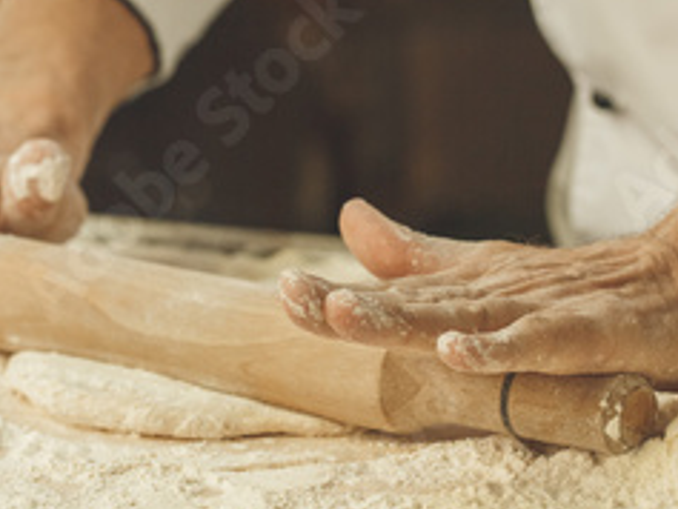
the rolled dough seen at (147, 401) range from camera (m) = 1.114
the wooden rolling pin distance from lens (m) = 1.115
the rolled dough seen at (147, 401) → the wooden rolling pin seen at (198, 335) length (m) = 0.037
